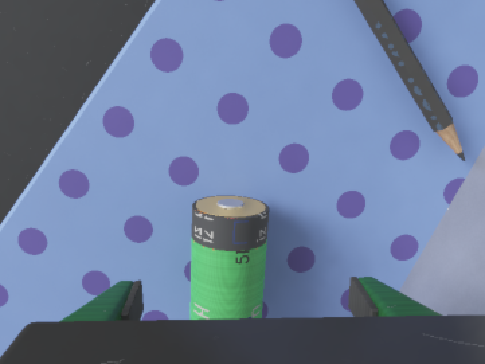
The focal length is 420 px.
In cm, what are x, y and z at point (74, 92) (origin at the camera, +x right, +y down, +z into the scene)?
(-40.2, -21.2, 100.7)

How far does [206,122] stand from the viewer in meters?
0.188

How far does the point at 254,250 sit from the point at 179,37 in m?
0.094

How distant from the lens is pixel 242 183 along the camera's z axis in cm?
19.6

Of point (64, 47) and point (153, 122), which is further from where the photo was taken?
point (64, 47)

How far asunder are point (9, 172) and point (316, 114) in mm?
1053

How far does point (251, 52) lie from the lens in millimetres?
183

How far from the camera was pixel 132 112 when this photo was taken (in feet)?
0.608

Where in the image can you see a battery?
(228, 257)

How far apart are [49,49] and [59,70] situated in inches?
2.03

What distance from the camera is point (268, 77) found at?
0.608 ft

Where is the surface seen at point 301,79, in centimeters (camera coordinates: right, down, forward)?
(2.6, -4.4, 18.7)

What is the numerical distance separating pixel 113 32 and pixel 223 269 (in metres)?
0.940

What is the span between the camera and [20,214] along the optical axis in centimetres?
19.3

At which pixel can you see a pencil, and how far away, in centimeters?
[397, 49], 17.7 centimeters

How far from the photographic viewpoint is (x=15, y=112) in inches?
39.70

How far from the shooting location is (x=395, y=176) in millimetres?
200
